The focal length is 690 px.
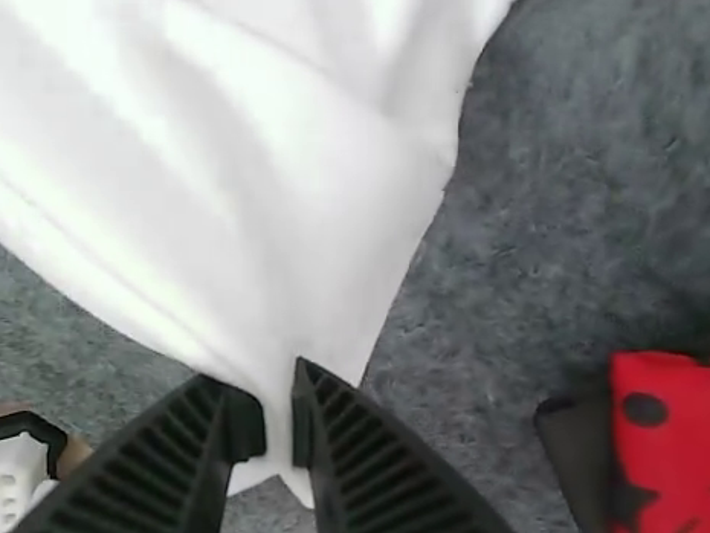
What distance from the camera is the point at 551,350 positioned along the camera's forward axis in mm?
214

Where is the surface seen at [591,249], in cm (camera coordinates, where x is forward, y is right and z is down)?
(19.8, 6.7, -0.5)

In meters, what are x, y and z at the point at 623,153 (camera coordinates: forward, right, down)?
(0.184, 0.070, -0.030)

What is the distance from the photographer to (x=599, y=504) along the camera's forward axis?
0.188 m

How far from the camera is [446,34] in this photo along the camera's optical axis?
0.155 metres

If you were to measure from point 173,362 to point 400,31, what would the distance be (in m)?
0.126

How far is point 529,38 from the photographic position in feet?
0.560

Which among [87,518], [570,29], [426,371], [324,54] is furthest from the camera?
[426,371]

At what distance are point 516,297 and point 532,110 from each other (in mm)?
56

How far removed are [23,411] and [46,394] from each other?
0.012 metres

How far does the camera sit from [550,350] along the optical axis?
8.42 inches

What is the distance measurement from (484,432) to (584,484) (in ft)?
0.153

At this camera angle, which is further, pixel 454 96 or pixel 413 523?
pixel 454 96

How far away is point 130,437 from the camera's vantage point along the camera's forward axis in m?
0.104

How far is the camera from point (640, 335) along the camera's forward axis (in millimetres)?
211

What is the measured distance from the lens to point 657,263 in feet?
0.654

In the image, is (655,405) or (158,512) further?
(655,405)

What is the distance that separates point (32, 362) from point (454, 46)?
0.534 feet

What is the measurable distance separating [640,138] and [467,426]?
4.12 inches

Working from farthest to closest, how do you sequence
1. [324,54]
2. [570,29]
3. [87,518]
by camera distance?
1. [570,29]
2. [324,54]
3. [87,518]

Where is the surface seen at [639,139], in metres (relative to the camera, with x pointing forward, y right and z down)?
(0.182, 0.073, -0.033)

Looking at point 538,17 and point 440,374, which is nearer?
point 538,17

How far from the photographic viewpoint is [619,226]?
194mm
